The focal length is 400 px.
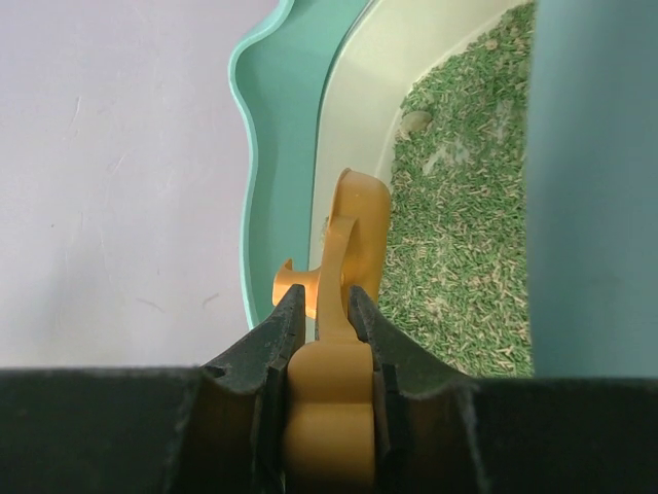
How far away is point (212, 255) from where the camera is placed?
0.683 metres

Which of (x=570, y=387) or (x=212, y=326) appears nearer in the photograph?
(x=570, y=387)

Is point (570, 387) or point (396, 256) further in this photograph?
point (396, 256)

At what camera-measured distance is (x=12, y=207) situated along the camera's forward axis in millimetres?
562

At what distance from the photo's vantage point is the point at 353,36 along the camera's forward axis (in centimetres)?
32.1

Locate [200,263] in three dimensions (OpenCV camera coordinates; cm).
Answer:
(-22.2, 2.9, 67.8)

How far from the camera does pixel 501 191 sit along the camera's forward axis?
0.923 feet

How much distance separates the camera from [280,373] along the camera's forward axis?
0.268ft

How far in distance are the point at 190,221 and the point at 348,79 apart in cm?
40.8

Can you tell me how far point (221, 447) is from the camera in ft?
0.120

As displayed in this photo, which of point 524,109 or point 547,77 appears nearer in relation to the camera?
point 547,77

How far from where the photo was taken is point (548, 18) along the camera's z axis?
8.6 centimetres

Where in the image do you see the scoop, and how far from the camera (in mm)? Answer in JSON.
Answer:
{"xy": [350, 242], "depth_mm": 187}

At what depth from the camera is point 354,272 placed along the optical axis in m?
0.184

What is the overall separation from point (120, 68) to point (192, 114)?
11.8cm

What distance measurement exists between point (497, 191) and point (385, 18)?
0.512ft

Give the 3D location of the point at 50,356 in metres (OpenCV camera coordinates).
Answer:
(-0.427, 0.166, 0.602)

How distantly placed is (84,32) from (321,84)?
1.452 feet
